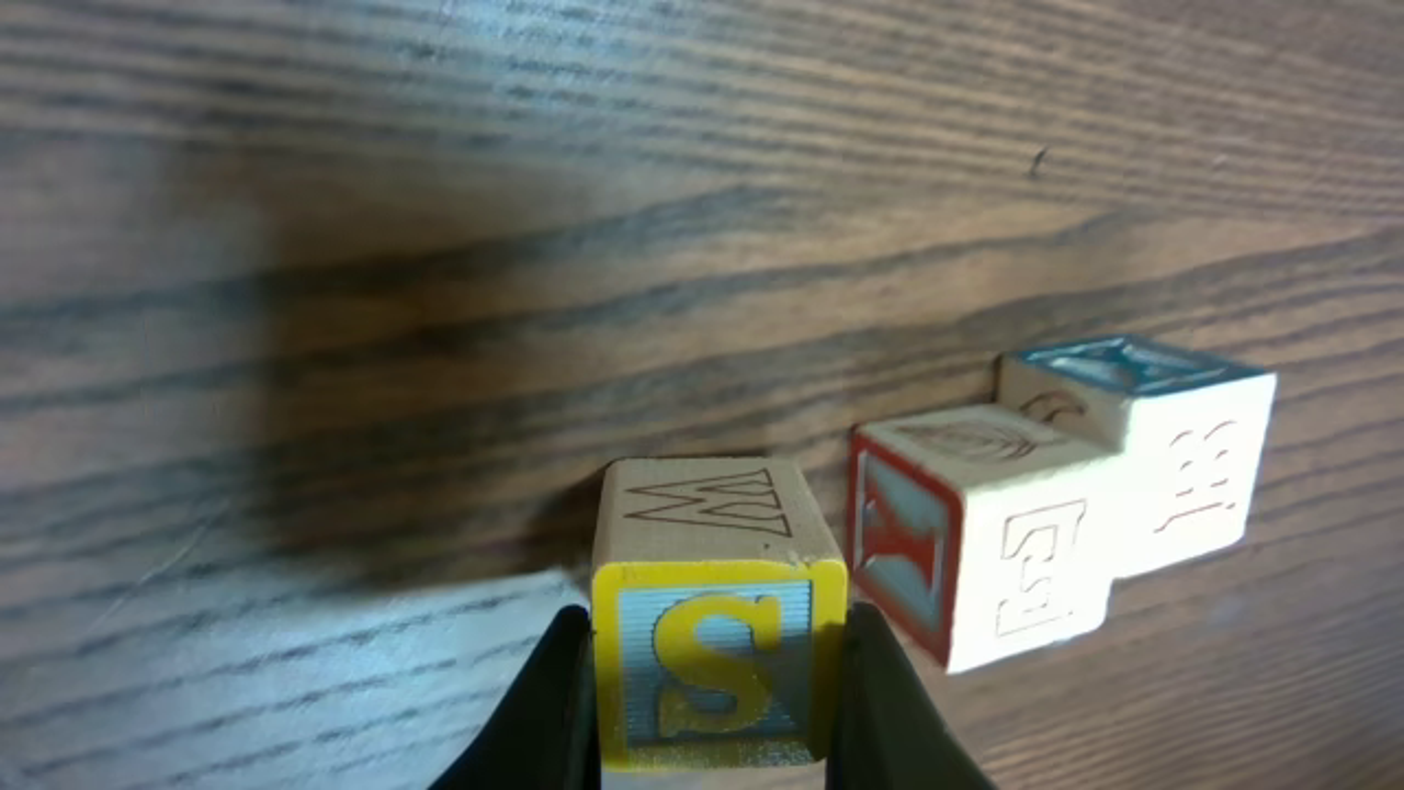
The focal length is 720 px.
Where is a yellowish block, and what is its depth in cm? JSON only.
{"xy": [718, 593], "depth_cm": 8.4}
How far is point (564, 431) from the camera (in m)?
0.10
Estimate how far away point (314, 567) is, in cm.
9.7
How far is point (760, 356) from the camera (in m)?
0.11
